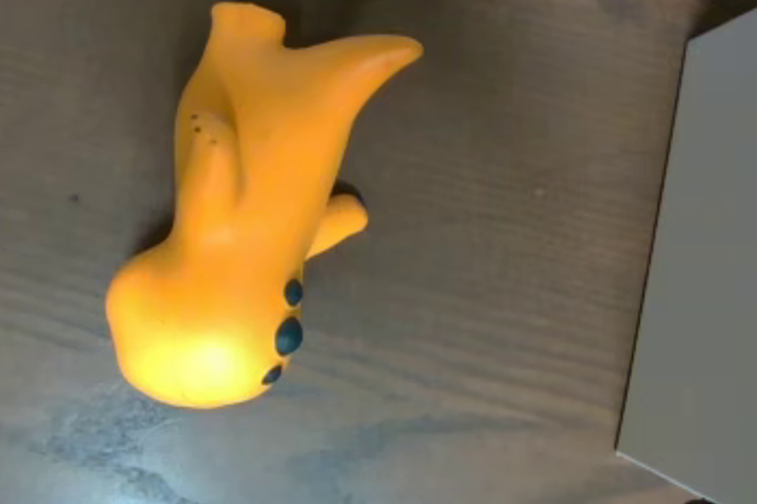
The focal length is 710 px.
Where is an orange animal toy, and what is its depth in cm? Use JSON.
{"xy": [206, 290], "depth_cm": 22.6}
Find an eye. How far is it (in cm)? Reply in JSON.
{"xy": [288, 332], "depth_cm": 23.5}
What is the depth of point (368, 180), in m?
0.295
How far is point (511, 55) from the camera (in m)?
0.301
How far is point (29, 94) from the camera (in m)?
0.276
